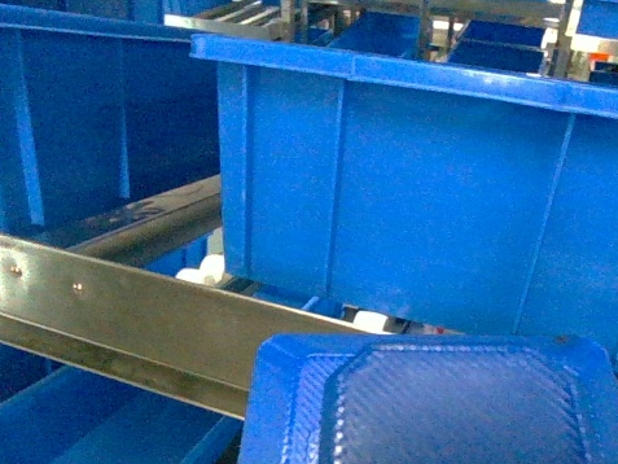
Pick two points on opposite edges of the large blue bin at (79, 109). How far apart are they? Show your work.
True span ≈ 15.8 cm
Opposite edges: (79, 17), (79, 218)
Apparent span = 218 − 17 = 201 px
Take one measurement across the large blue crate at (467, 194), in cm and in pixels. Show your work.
True span ≈ 16.6 cm
Opposite edges: (450, 327), (484, 71)
Apparent span = √((484 − 450)² + (327 − 71)²) = 258 px
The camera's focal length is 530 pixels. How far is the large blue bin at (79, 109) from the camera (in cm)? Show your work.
Depth = focal length × true span / apparent span = 530 × 15.8 / 201 = 41.7 cm
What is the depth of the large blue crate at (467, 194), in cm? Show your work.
Depth = focal length × true span / apparent span = 530 × 16.6 / 258 = 34.1 cm
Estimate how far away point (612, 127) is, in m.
0.29
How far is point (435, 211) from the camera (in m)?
0.34
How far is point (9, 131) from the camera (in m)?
0.38
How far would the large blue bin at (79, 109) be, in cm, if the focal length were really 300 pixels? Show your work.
Depth = focal length × true span / apparent span = 300 × 15.8 / 201 = 23.6 cm
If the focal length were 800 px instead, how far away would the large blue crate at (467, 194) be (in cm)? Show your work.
Depth = focal length × true span / apparent span = 800 × 16.6 / 258 = 51.5 cm
